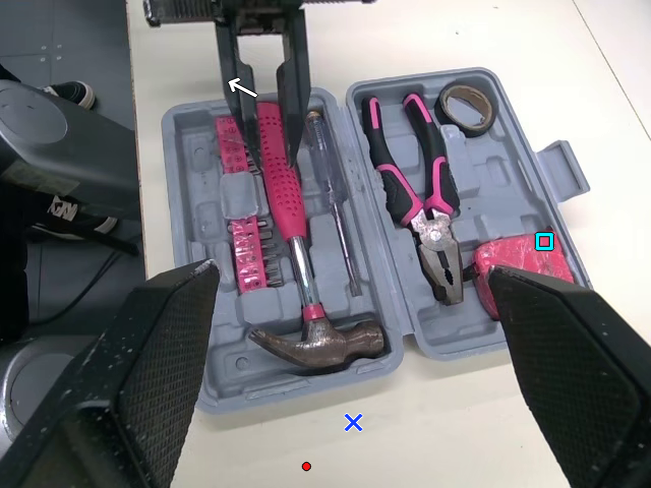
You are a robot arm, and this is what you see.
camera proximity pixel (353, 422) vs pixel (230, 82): pixel (230, 82)
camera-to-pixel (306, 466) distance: 22.1 cm
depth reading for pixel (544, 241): 25.4 cm
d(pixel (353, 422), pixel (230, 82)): 19.8 cm
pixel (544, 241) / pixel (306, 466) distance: 20.2 cm
